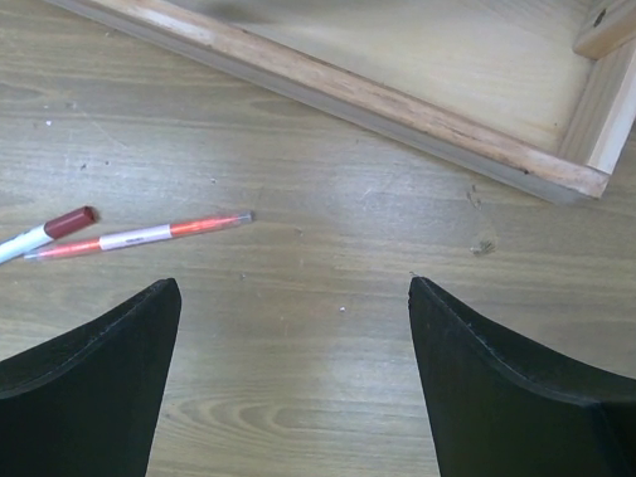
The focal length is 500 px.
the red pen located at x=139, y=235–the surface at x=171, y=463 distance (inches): 6
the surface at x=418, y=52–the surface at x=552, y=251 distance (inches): 6
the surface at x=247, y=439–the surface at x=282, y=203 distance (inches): 6
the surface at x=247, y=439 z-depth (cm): 34
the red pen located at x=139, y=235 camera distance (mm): 330
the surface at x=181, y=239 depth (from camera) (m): 0.34
